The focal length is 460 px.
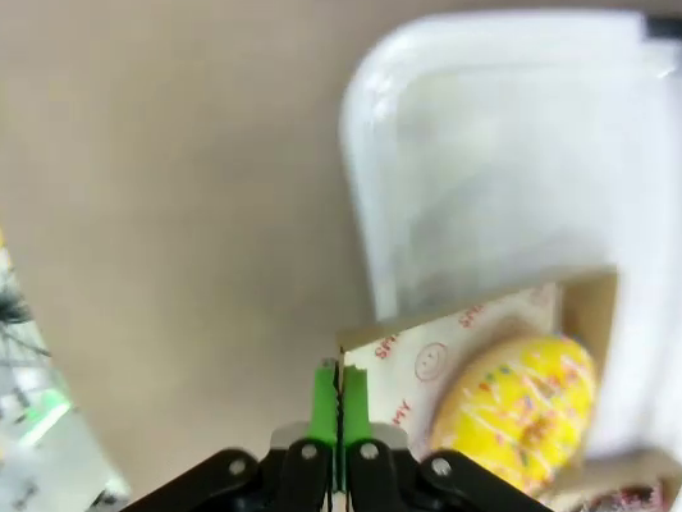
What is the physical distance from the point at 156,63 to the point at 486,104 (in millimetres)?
156

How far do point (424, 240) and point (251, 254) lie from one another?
0.09 m

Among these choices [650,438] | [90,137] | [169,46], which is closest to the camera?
[169,46]

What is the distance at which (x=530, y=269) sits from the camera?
21.6cm

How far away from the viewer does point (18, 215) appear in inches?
9.80

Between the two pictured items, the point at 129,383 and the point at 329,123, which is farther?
the point at 129,383

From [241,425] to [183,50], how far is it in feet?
0.76

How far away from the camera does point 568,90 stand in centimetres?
17.9

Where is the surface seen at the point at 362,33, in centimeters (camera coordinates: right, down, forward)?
(1.0, -9.7, 18.7)

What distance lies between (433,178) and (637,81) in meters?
0.11

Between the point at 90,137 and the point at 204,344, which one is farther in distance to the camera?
the point at 204,344

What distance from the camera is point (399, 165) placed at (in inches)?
7.64

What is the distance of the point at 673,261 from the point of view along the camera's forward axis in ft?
0.66

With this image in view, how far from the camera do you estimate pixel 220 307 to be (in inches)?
10.03

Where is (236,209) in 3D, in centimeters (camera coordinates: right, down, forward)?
(-5.3, -2.4, 22.9)

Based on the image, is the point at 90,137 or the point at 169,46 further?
the point at 90,137

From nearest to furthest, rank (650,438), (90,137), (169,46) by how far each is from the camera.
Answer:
(169,46) → (90,137) → (650,438)

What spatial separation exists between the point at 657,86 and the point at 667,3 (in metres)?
0.04

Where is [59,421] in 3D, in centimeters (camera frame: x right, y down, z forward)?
(-35.0, 20.5, 47.9)

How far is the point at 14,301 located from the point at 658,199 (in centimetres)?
62.0

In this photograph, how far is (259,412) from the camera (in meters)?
0.28

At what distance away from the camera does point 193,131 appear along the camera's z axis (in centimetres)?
21.5

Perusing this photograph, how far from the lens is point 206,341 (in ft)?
0.87
